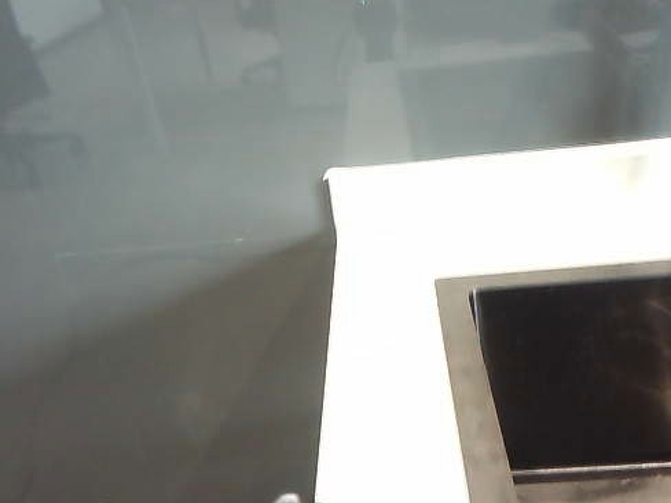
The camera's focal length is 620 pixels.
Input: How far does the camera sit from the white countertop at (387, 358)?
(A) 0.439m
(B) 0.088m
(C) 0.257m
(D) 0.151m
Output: (A)
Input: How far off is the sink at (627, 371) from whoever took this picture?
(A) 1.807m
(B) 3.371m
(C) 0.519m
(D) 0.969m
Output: (C)
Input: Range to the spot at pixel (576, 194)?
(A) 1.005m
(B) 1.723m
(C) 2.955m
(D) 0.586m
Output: (D)
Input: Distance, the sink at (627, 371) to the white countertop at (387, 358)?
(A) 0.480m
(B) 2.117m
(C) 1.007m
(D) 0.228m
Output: (D)
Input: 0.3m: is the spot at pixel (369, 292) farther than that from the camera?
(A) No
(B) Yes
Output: (B)
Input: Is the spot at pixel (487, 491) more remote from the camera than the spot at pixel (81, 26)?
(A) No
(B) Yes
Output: (A)
